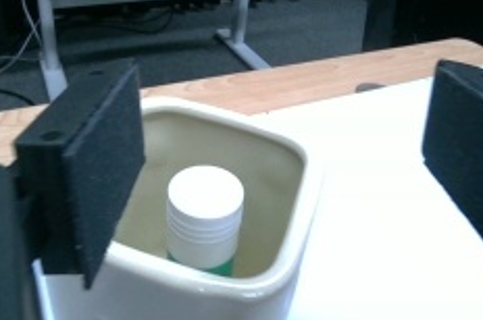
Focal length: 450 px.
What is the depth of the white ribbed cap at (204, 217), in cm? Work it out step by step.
True size ≈ 2.5 cm
Edges: (167, 210), (240, 224)
Size in pixels = √((240 − 167)² + (224 − 210)²) = 74 px
Distance = focal length × true size / size in pixels = 450 × 2.5 / 74 = 15.2 cm
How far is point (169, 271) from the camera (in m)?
0.120
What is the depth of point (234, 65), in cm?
180.6
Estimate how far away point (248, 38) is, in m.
2.025
